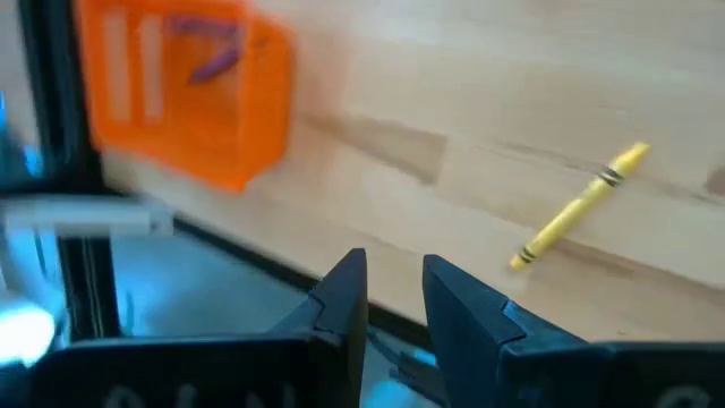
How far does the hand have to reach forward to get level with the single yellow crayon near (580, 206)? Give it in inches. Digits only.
3.5
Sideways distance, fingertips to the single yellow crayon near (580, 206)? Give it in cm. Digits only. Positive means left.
-10.4
